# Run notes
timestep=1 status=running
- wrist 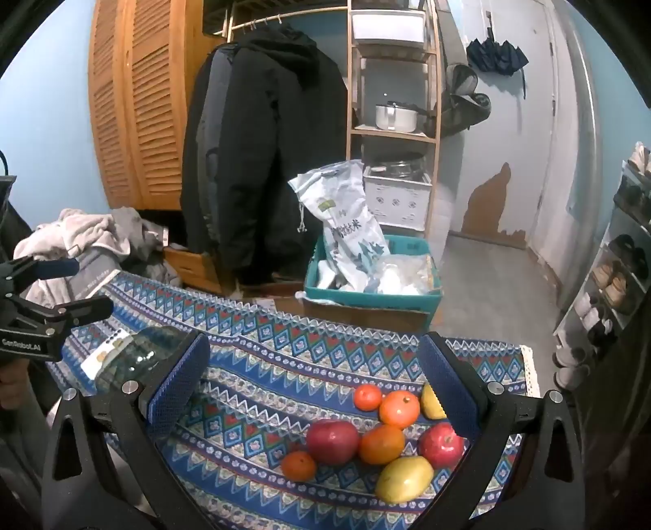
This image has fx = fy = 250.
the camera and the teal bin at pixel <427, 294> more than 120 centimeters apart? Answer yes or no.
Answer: no
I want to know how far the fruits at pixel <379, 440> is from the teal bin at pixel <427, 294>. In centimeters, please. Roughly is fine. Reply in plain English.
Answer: 41 centimeters or so.
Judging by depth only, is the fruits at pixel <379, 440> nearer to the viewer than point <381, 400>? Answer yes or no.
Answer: yes
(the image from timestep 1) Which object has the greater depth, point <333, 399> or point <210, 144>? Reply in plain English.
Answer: My answer is point <210, 144>.
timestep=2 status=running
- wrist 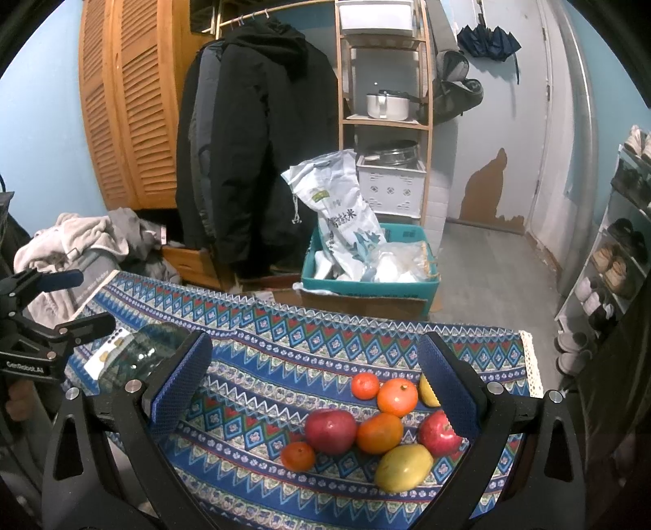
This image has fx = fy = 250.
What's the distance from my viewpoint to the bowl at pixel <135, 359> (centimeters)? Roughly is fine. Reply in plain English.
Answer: Depth: 41 centimeters.
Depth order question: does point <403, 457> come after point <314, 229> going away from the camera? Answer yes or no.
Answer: no
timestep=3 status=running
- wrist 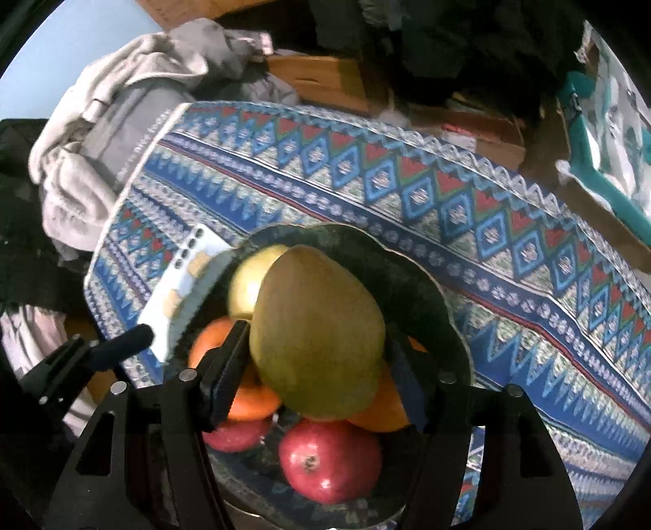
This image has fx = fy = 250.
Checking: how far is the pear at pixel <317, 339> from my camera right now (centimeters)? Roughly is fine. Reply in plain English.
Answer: It's 9 centimeters away.
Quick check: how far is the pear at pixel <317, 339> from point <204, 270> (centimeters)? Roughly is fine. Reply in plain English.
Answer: I'd say 20 centimeters.
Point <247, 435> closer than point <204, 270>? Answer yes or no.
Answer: yes
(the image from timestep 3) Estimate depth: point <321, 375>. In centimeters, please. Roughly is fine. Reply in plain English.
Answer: The camera is 9 centimeters from point <321, 375>.
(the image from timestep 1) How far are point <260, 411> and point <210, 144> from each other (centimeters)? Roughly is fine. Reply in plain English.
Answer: It comes to 66 centimeters.
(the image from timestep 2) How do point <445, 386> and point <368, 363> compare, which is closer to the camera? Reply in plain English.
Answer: Point <445, 386> is closest.
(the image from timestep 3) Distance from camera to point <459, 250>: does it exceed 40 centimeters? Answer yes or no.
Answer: no
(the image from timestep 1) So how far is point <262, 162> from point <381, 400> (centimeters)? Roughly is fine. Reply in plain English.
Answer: About 61 centimeters, straight-line.
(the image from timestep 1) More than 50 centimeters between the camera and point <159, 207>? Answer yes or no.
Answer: yes
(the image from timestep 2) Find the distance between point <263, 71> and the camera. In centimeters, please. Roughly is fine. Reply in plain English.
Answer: It's 54 centimeters away.
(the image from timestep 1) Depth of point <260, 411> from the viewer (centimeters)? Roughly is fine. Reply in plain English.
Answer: Roughly 34 centimeters from the viewpoint.
